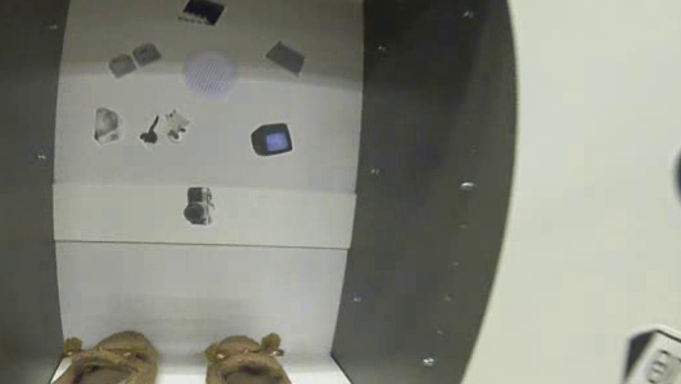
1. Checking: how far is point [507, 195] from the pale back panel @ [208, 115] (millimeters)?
334 millimeters
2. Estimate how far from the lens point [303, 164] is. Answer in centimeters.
49.7 centimeters
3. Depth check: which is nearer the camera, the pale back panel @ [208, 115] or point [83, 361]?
point [83, 361]
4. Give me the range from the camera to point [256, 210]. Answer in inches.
18.7 inches
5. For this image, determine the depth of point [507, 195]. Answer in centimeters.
25.9 centimeters
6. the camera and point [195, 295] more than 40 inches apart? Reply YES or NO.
NO
